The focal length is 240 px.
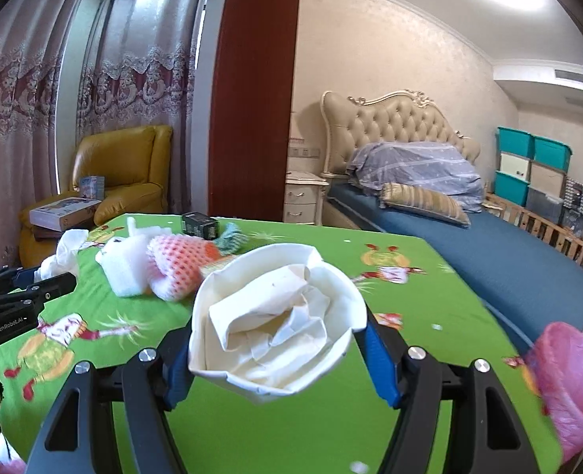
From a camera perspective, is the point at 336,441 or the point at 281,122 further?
the point at 281,122

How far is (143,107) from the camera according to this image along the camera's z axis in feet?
4.846

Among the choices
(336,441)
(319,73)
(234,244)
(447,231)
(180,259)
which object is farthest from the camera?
(319,73)

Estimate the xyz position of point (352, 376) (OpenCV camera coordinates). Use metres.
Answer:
(0.059, 0.132, 0.202)

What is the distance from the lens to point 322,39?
1656 millimetres

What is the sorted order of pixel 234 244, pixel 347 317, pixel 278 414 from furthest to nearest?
pixel 234 244 → pixel 278 414 → pixel 347 317

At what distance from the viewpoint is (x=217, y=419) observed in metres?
0.149

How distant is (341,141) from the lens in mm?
1913

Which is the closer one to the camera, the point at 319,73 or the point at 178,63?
the point at 178,63

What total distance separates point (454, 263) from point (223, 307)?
3.191ft

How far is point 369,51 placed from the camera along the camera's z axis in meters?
1.757

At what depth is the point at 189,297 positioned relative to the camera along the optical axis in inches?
11.36

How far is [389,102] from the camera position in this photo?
1.890m

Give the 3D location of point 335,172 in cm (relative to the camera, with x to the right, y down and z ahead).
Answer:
(37.5, -55.0, 203.4)

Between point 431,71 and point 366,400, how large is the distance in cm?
302.5

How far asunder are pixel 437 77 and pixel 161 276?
3.073m

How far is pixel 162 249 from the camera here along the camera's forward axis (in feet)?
0.838

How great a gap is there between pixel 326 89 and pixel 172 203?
1610 millimetres

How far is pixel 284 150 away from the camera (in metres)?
0.807

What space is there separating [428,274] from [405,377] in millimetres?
392

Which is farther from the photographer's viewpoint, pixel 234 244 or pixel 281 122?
pixel 281 122

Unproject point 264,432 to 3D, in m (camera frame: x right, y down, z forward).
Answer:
(-0.019, 0.151, 0.144)

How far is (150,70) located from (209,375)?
2.166 m
